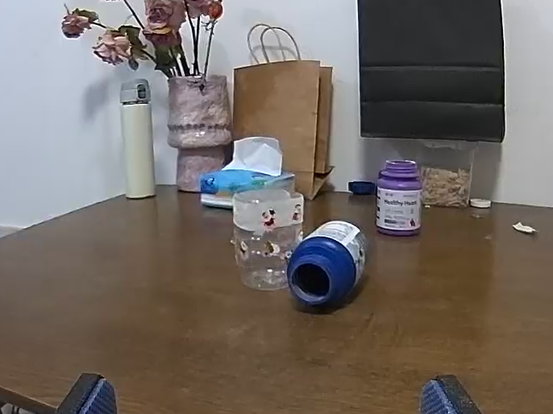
Input: Horizontally in the camera view, the space between the cup and the purple jar lies on which side of the cup, left or right?
Output: right
Input: To find the purple jar in a copy of this photo rotated 180 degrees, should you look on the right or left?
Output: left
